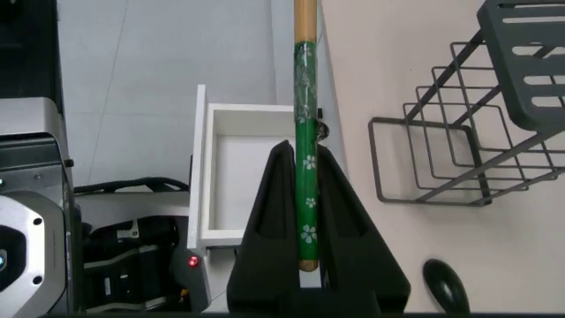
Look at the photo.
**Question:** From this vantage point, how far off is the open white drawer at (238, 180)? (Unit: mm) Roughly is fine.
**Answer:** About 731 millimetres from the camera.

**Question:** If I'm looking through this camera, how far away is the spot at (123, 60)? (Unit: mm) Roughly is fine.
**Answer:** 1271 millimetres from the camera.

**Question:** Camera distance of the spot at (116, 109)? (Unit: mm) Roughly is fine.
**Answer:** The depth is 1180 millimetres.

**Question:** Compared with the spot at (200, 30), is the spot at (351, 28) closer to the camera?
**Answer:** yes

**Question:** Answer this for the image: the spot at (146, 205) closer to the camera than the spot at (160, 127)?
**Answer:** yes

